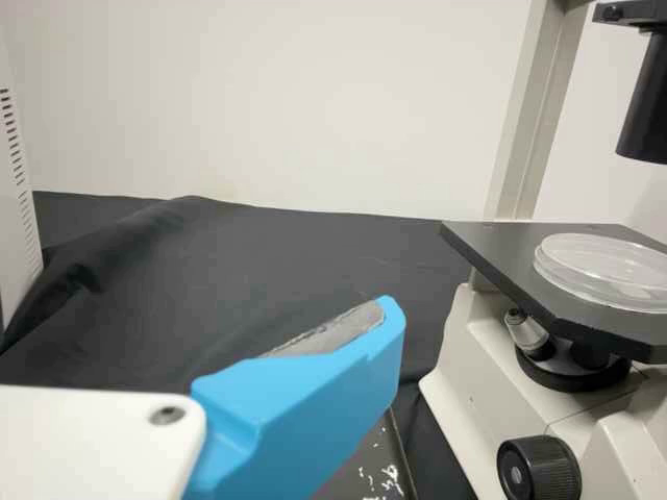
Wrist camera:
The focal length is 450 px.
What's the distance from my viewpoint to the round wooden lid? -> I can't see the round wooden lid here.
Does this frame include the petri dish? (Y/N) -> Y
